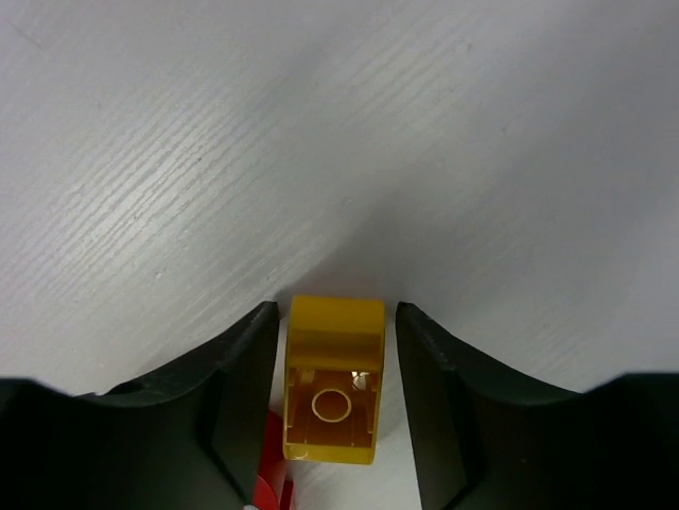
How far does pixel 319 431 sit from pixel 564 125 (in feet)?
0.419

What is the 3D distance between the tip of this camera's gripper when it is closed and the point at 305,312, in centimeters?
1.5

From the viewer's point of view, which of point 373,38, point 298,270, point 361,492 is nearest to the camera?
point 373,38

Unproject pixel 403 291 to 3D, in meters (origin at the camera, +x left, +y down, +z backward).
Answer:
(-0.024, 0.014, -0.148)

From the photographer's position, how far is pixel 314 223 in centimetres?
14.3

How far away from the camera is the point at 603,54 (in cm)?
12.7

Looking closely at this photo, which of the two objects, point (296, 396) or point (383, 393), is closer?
point (296, 396)

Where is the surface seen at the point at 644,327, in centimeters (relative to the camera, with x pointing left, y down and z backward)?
(-11.2, 2.7, -15.0)

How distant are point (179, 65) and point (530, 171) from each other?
118mm

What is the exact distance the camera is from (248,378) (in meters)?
0.104

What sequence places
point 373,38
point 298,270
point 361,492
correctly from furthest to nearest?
point 361,492 > point 298,270 > point 373,38

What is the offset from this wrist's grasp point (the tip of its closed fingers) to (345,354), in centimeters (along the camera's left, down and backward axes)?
(-0.3, 1.1, 1.8)

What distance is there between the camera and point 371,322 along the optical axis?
0.135 meters

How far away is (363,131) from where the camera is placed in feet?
0.441

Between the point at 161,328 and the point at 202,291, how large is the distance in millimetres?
22

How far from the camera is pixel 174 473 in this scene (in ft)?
0.202

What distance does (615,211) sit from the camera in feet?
0.457

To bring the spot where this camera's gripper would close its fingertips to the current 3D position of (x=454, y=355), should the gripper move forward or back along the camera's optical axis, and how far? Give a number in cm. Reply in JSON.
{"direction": "back", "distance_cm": 5.5}

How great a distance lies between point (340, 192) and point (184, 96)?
59 mm

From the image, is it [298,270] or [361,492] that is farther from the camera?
[361,492]

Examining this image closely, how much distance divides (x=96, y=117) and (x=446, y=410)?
0.447ft

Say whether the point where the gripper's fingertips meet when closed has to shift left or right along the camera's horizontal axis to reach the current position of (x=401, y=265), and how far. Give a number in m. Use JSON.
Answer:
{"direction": "right", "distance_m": 0.023}

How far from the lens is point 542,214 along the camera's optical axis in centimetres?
14.0

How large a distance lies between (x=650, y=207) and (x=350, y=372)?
0.375 ft

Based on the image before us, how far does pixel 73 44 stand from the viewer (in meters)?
0.130

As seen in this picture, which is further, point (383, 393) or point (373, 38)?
point (383, 393)

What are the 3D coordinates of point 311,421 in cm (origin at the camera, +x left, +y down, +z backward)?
(0.8, 5.6, -14.0)
